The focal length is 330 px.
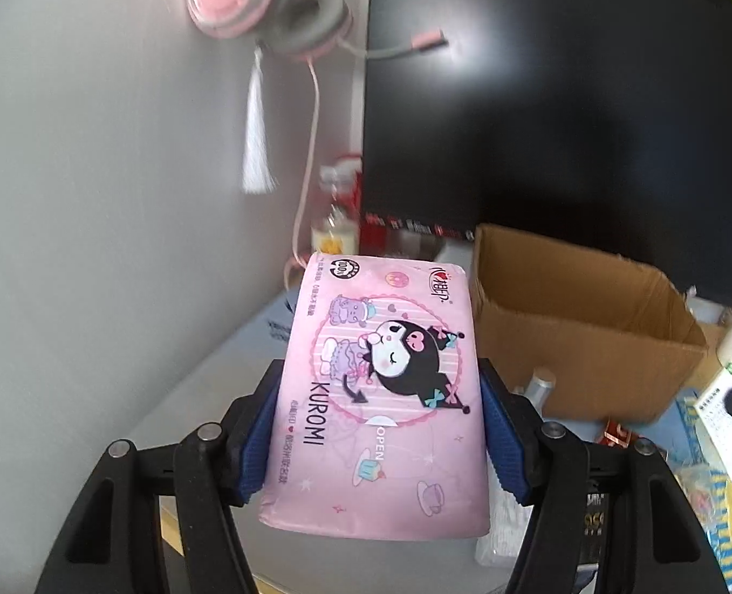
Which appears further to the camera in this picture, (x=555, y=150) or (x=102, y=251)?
(x=555, y=150)

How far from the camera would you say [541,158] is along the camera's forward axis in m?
0.27

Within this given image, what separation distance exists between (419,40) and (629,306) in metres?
0.37

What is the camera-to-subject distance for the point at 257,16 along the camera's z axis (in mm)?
175

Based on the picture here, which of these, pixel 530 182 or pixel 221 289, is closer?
pixel 530 182

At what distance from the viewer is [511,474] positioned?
0.07 meters

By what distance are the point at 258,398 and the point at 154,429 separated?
221 millimetres

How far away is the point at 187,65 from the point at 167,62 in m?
0.02

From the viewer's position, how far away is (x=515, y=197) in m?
0.31

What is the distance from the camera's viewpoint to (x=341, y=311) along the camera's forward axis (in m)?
0.11

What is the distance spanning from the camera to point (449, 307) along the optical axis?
0.382 ft

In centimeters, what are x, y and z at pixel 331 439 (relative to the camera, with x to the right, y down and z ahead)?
(-1.0, 4.0, 8.8)

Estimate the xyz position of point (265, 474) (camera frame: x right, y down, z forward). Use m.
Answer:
(-0.028, 0.049, 0.080)

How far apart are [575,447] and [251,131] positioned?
35.2 cm

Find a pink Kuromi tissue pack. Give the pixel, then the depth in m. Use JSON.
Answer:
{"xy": [381, 390], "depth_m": 0.097}

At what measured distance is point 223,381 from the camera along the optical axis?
28.1 centimetres

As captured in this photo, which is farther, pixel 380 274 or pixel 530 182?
pixel 530 182

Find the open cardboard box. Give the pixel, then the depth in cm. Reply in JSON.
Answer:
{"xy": [574, 337], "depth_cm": 19.6}

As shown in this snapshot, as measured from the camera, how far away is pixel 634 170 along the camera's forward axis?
9.39 inches
